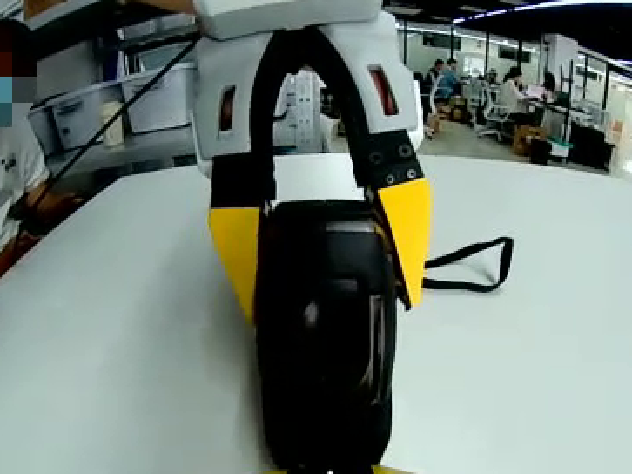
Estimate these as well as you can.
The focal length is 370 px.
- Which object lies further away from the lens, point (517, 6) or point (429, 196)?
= point (517, 6)
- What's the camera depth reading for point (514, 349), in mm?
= 172
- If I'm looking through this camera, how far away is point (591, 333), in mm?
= 176
